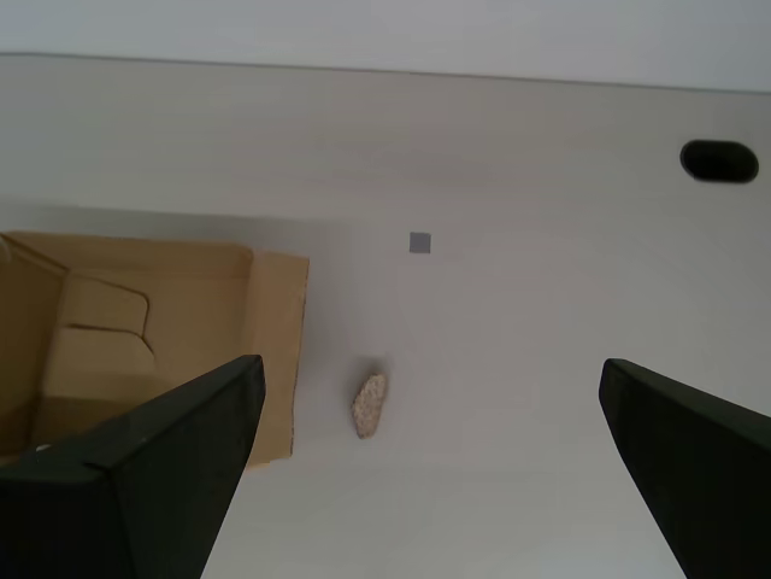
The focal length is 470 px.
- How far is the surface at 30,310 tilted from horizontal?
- 88 deg
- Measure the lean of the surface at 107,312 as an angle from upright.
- 89 deg
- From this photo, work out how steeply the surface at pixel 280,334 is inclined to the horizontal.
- 37 deg
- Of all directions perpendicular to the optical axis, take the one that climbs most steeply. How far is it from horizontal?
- 16 deg
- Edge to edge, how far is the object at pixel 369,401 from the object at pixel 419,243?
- 5.9 inches
